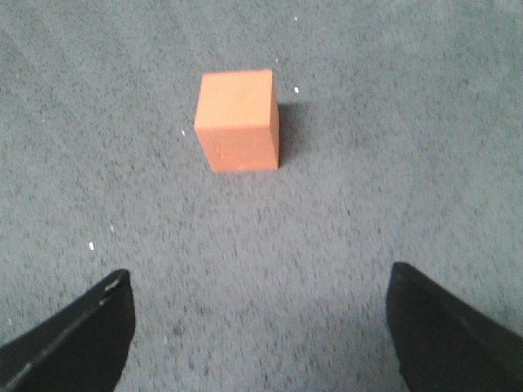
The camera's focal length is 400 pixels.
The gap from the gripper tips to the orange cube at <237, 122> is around 21.1cm.
